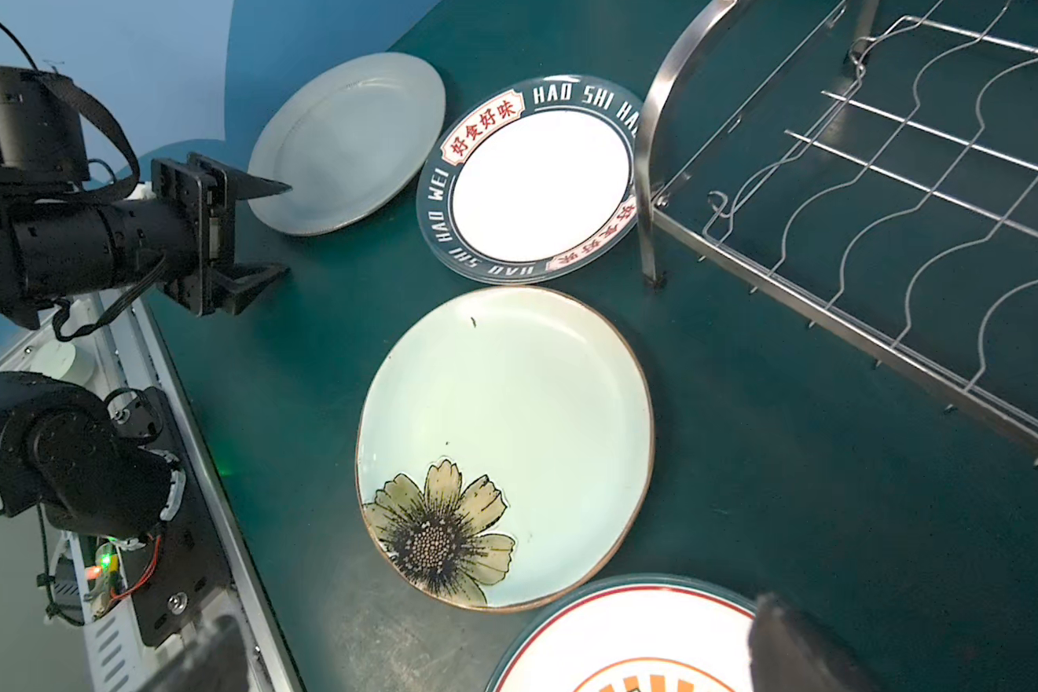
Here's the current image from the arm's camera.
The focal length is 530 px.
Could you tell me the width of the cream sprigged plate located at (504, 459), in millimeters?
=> Approximately 202 millimeters.
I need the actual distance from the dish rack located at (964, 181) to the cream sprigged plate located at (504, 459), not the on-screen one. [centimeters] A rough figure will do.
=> Approximately 33 centimeters.
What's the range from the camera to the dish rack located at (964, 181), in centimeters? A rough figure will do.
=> Approximately 33 centimeters.
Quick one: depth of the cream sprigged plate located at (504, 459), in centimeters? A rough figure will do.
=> Approximately 35 centimeters.
